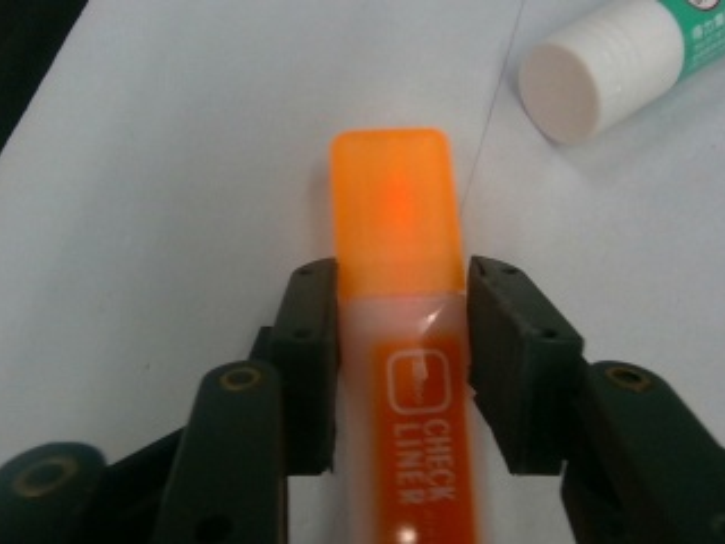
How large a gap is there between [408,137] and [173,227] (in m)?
0.059

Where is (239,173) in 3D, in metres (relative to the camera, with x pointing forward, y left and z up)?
(0.119, 0.030, 0.024)

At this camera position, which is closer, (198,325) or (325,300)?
(325,300)

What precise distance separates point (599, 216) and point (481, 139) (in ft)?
0.116

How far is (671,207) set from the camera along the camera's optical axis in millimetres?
126

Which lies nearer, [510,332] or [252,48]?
[510,332]

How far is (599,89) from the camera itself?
0.105 meters

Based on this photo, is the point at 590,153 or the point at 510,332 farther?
the point at 590,153

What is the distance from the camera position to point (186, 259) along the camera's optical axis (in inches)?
4.47

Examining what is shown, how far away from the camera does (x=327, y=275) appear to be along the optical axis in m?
0.089

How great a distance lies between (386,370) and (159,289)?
0.192ft

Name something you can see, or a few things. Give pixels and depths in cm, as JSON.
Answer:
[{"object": "orange highlighter", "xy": [395, 214], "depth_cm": 9.1}]

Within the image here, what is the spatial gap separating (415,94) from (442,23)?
0.023 metres

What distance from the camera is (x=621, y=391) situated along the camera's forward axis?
0.067 m

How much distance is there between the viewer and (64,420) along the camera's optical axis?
0.343 feet

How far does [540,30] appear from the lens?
0.441ft

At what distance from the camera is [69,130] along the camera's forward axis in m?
0.118

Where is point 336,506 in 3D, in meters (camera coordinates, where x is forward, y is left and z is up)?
(0.098, 0.005, -0.047)
